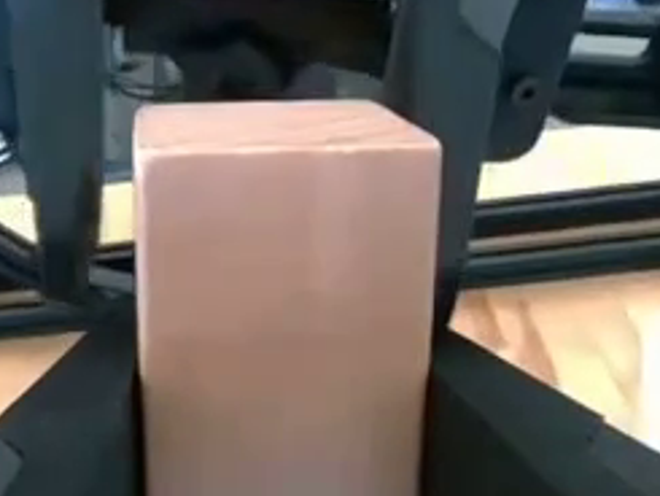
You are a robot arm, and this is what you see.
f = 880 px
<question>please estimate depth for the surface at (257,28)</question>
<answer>15.7 cm</answer>
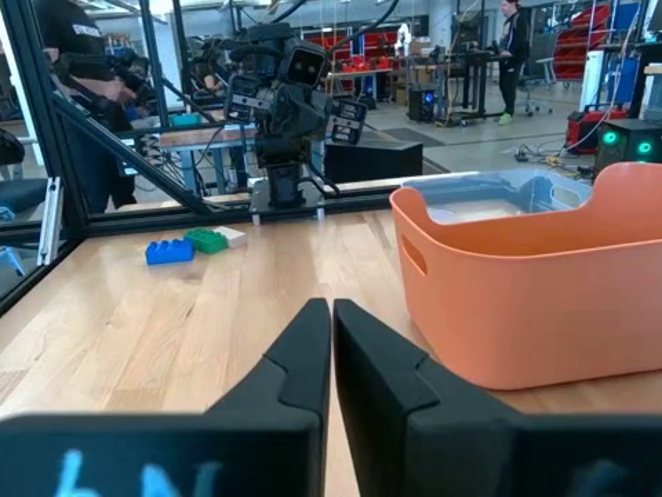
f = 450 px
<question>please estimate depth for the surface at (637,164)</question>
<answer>45.6 cm</answer>
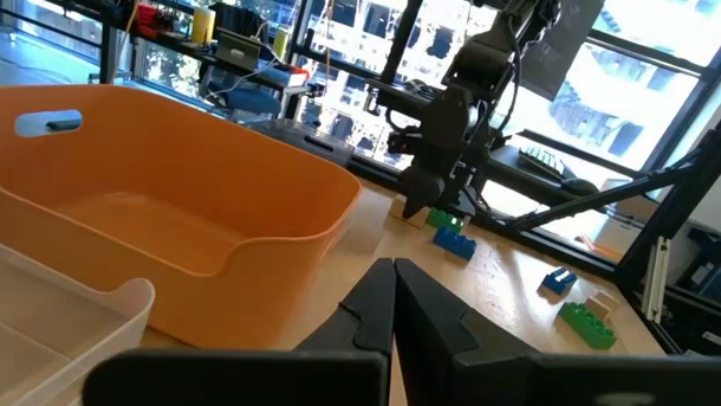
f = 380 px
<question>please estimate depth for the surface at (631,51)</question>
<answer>310.7 cm</answer>
